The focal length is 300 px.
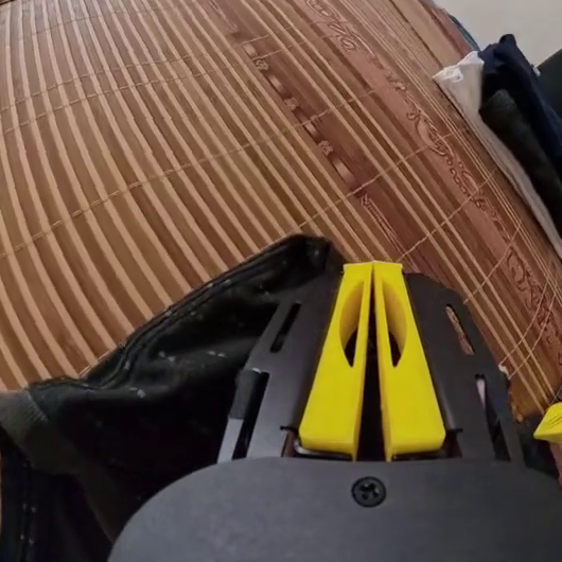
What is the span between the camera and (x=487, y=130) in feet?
0.985

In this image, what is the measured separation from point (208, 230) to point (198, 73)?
0.137m

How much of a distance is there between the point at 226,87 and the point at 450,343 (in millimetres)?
239

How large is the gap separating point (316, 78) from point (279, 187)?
0.121 metres

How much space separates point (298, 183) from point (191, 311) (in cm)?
12.1

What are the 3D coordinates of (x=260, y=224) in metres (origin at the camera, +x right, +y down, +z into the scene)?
(-0.014, -0.036, 0.194)

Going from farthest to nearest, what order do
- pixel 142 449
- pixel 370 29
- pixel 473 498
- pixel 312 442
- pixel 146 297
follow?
pixel 370 29 → pixel 146 297 → pixel 142 449 → pixel 312 442 → pixel 473 498

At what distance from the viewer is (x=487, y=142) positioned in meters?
0.308

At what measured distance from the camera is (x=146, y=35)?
19.4 cm

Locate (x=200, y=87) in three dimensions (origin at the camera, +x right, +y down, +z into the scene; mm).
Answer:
(-70, -145, 203)

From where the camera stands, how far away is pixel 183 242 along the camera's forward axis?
6.79 inches

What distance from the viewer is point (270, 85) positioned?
227 millimetres

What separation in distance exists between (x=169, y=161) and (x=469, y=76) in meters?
0.386

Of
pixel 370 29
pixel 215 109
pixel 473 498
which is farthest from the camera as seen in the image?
pixel 370 29

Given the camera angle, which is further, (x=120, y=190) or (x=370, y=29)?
(x=370, y=29)

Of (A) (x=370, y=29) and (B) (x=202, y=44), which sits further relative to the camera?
(A) (x=370, y=29)

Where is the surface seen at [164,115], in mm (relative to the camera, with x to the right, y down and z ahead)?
(-88, -111, 187)

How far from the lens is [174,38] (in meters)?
0.204

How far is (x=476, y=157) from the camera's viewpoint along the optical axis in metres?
0.281

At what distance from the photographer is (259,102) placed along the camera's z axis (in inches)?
8.61

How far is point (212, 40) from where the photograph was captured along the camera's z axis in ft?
0.710

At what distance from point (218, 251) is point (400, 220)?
150 millimetres
